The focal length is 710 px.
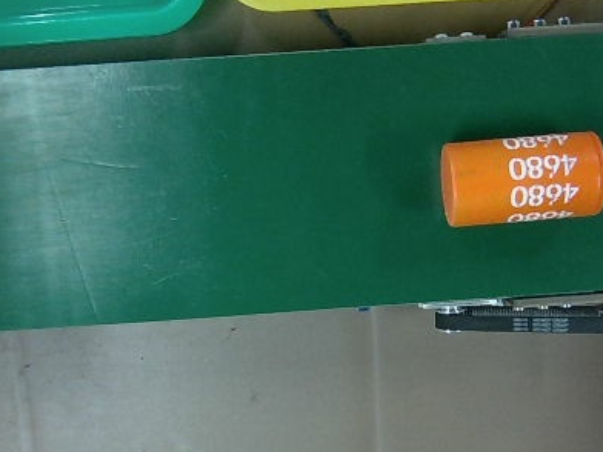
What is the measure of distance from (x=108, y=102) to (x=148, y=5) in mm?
90

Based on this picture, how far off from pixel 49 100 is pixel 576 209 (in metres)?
0.298

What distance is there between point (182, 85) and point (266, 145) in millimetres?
57

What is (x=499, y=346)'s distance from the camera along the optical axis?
49.0cm

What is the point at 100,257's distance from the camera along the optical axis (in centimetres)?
42.0

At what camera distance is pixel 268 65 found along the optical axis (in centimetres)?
40.2

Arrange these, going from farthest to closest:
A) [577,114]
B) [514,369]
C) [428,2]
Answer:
[514,369]
[428,2]
[577,114]

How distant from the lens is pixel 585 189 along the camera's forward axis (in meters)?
0.377

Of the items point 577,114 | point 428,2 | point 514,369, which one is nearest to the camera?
point 577,114

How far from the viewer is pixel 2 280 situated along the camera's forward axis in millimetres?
424

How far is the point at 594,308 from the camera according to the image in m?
0.421

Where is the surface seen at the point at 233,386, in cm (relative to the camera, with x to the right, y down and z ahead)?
(-4.8, 11.4, 50.2)

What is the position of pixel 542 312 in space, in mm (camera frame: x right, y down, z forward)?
(147, 53, 425)

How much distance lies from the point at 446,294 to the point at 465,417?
0.131 m

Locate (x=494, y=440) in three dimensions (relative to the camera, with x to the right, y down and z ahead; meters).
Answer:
(0.139, 0.155, 0.499)

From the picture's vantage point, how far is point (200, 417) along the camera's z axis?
1.662ft

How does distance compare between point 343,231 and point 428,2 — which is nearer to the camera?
point 343,231

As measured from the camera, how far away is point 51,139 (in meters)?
0.413

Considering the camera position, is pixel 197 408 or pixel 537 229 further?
pixel 197 408

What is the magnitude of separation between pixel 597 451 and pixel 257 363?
0.835ft

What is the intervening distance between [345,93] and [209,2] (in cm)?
12.5

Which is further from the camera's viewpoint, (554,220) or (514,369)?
(514,369)

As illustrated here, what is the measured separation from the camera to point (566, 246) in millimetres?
409
